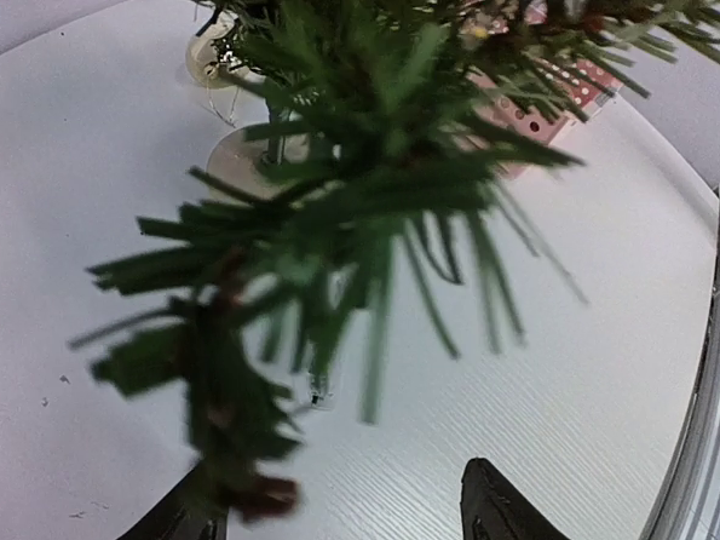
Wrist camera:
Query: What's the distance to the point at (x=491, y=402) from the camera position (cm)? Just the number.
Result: 23.2
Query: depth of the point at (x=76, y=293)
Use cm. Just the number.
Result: 20.0
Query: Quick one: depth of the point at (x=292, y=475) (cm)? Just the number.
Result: 18.7
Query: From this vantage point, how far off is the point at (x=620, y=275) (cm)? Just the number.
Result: 31.6
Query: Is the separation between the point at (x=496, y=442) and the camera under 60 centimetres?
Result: Yes.
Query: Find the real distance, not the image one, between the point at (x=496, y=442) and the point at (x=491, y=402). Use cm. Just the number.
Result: 2.5
